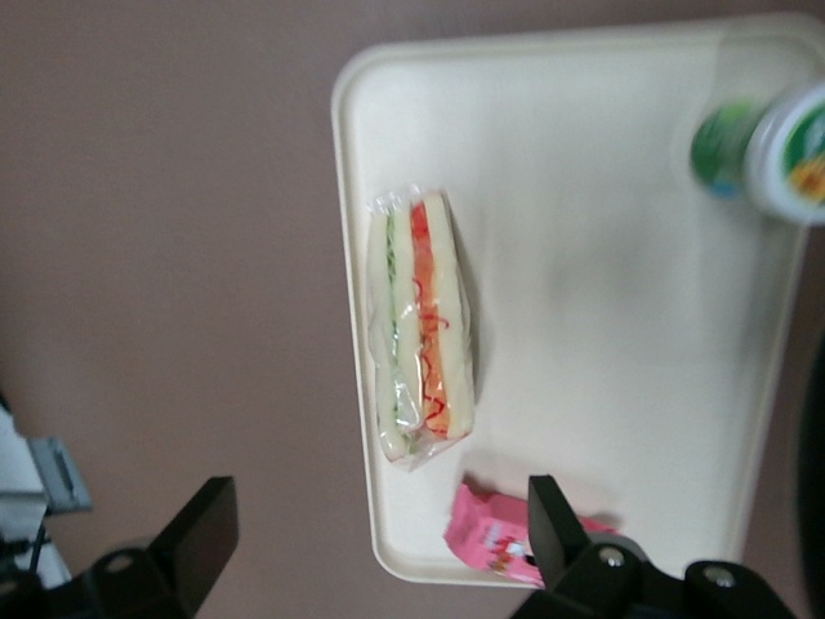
Q: Move the jaws to point at the cream tray at (582, 258): how far each way?
A) right by 109mm and down by 65mm
B) right by 109mm and up by 65mm
C) left by 109mm and up by 65mm
D) left by 109mm and down by 65mm
A: B)
Q: Is the pink snack packet at (495, 539) positioned less than 93mm from the arm's fingertips?
A) Yes
B) No
A: B)
Q: I need to line up with the sandwich at (420, 329). How far sideways?
A: right by 11mm
Q: As the gripper's camera sees it, which way, up or down, to aim at the small green-labelled bottle at (774, 148)?
A) up
B) down
A: A)
Q: Could you tell me how far to the left or right the small green-labelled bottle at (774, 148) is from the fingers?
A) right by 154mm
B) left by 154mm
A: A)
